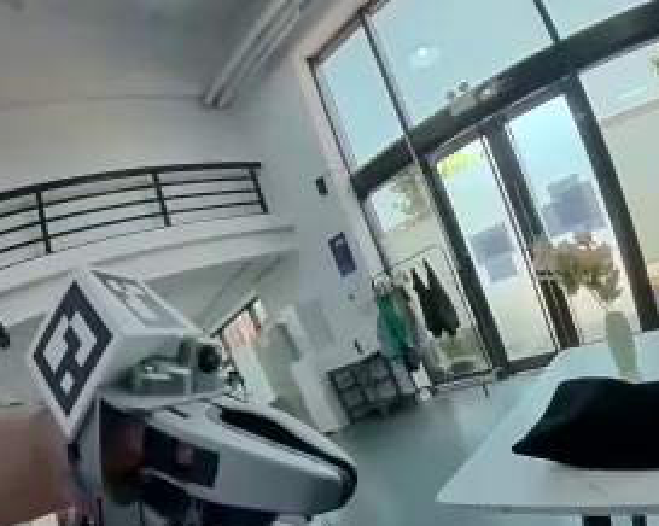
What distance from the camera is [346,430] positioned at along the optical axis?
13.803ft

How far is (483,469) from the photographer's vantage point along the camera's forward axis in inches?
18.45

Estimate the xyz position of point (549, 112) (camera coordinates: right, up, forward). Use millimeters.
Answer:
(1760, 1447, 2855)

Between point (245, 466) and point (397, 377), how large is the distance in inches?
163.72

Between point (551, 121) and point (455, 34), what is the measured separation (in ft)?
4.49

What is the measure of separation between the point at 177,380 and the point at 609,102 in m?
3.52

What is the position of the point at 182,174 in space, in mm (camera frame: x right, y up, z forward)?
(-1803, 1092, 4829)

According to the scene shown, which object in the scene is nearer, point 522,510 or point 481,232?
point 522,510

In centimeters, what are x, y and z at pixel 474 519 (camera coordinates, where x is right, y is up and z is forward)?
(61.6, -122.9, 137.0)

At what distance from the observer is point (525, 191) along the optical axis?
10.077 feet

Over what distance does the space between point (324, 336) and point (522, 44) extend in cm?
391.8

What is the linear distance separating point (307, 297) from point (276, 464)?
4961 millimetres

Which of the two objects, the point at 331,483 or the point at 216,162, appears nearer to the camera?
the point at 331,483

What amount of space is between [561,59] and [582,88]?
32.3cm

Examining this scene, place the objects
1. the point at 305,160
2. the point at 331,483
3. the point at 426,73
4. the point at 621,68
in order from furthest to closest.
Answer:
1. the point at 305,160
2. the point at 426,73
3. the point at 621,68
4. the point at 331,483

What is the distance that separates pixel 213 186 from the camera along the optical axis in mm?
5027

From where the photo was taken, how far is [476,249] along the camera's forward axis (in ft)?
11.56

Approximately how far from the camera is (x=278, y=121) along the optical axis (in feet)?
16.62

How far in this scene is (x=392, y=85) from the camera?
402.7 centimetres

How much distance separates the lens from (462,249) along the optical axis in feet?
11.86

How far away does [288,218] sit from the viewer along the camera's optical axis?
513.9 cm

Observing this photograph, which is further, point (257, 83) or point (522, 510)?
point (257, 83)

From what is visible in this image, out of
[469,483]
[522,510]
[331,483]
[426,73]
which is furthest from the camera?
[426,73]
